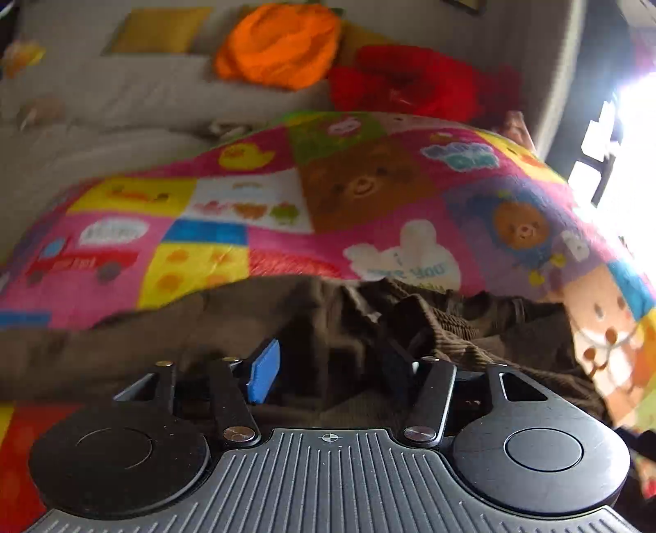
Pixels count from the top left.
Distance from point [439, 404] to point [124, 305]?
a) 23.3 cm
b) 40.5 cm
a
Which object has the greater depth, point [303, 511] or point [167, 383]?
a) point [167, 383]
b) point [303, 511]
a
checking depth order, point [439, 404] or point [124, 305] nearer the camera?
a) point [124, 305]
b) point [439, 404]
b
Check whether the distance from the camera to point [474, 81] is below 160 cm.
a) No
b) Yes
b
